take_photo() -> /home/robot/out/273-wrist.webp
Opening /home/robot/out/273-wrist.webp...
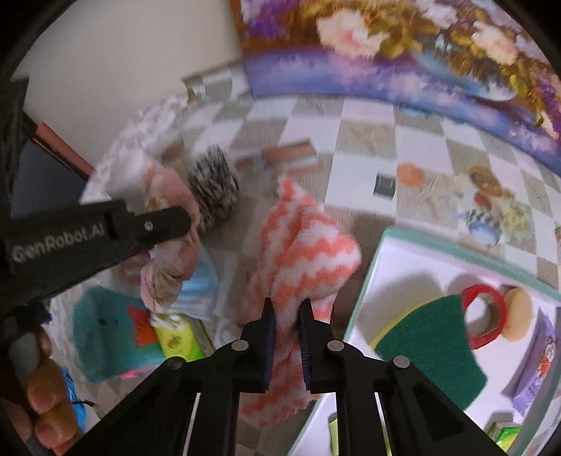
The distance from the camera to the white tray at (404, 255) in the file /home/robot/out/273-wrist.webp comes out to 15.6cm.
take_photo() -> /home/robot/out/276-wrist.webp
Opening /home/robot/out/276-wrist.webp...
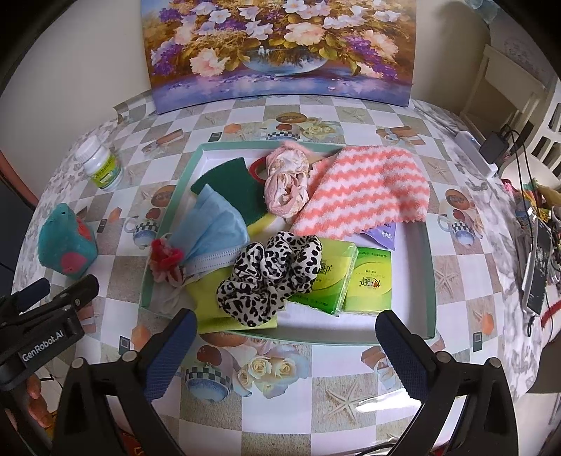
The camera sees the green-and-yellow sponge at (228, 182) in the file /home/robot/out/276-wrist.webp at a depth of 23.0cm.
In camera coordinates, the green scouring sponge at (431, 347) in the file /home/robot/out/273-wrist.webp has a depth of 10.6cm.
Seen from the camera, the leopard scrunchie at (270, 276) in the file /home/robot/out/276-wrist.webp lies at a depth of 16.8cm.
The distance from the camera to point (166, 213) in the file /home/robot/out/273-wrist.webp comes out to 10.7cm.
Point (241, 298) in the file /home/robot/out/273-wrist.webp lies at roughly 18.4cm from the camera.
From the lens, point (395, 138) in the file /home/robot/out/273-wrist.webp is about 19.6cm away.
